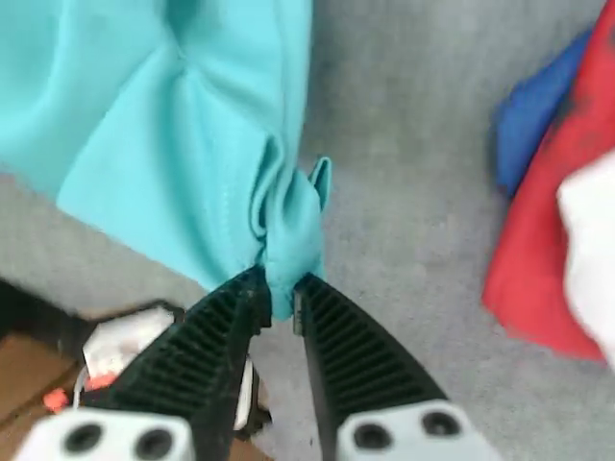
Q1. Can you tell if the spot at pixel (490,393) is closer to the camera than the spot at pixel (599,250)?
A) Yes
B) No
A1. B) No

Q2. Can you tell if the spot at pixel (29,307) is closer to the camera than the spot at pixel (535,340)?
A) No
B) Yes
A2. A) No

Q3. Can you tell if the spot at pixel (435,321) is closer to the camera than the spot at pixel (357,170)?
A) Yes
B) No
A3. B) No

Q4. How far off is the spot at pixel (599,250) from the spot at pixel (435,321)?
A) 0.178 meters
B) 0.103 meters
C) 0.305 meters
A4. B) 0.103 meters

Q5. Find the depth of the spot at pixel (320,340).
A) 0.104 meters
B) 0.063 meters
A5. A) 0.104 meters

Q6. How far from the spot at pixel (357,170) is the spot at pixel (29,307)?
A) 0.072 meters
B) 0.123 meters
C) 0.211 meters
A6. C) 0.211 meters

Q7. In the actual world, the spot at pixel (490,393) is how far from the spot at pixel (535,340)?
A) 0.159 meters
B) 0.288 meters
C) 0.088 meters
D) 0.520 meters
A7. C) 0.088 meters

